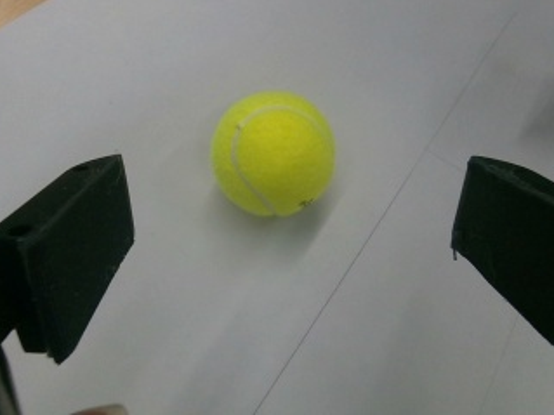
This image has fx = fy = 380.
What's the yellow-green tennis ball @ (x=273, y=150)'s width in cm? About 6.1 centimetres
The yellow-green tennis ball @ (x=273, y=150) — depth in cm? About 17.4 centimetres
